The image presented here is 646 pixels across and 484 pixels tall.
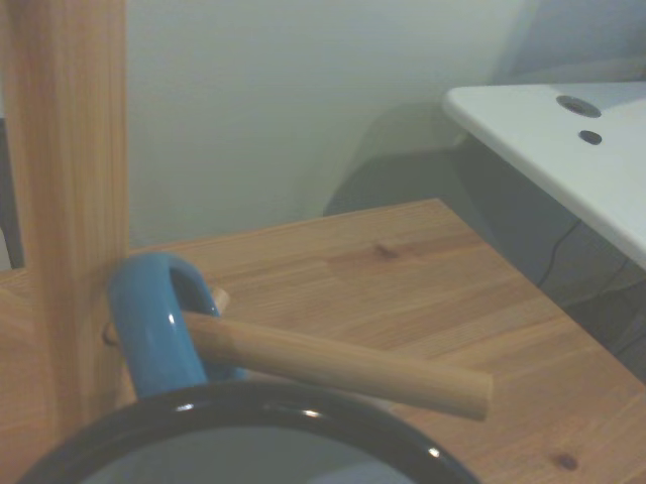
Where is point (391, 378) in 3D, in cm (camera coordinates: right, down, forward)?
(1.3, 2.6, 12.0)

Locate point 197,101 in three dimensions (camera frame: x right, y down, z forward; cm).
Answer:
(-14.5, -16.9, 72.9)

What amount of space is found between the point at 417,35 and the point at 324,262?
455 mm

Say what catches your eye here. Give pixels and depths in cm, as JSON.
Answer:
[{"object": "wooden peg", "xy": [332, 366], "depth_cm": 12.1}]

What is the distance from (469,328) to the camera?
0.495 m

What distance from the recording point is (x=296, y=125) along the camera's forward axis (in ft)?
2.727

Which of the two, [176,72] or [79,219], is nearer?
[79,219]

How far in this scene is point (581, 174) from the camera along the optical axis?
0.735 meters

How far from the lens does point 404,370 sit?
0.121 metres

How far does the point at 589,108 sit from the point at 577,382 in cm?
56.9

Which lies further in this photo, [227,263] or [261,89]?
[261,89]

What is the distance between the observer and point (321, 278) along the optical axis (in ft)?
1.641

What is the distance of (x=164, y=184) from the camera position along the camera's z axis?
782 millimetres

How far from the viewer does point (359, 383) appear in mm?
120

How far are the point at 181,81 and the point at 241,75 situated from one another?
74 mm

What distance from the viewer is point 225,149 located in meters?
0.796

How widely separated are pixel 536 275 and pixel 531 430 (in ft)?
3.621

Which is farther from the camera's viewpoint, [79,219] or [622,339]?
[622,339]
